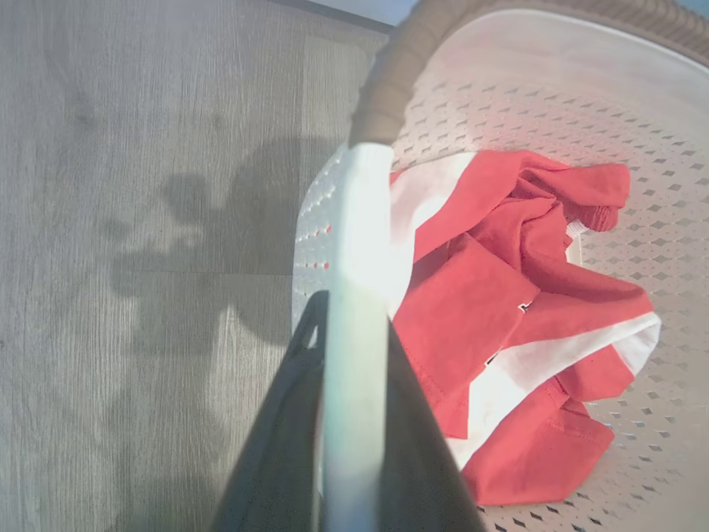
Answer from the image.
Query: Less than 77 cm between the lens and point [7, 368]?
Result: yes
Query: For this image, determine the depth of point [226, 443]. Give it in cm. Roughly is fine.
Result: 43 cm
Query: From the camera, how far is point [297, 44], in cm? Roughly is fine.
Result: 45 cm
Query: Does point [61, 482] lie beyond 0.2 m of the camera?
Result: yes
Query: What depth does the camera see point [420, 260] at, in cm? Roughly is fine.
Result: 20 cm
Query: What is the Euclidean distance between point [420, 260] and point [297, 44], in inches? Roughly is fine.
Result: 16 in
